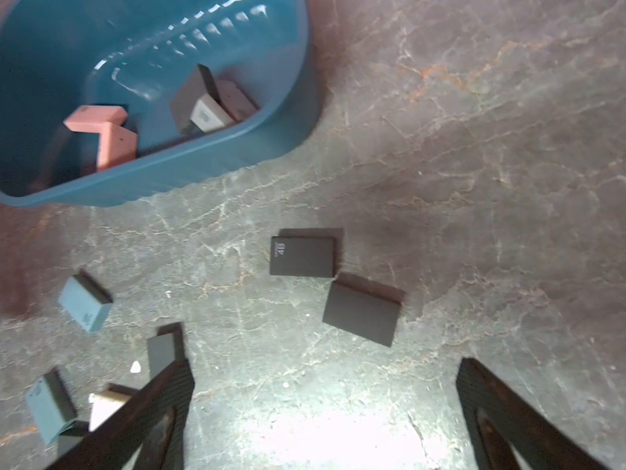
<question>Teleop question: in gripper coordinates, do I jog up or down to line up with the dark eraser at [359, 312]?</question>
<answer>Move down.</answer>
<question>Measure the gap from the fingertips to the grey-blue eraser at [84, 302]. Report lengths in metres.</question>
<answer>roughly 0.235 m</answer>
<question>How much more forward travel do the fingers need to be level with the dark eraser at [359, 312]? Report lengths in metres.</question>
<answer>Approx. 0.065 m.</answer>
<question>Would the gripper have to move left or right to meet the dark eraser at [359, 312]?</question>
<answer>I'd say right.</answer>
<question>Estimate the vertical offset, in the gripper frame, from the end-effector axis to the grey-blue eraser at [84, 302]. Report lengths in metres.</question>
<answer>Move the gripper 0.066 m down.</answer>
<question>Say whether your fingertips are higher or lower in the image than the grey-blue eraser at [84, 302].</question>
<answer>In the image, the fingertips appear lower than the grey-blue eraser at [84, 302].</answer>
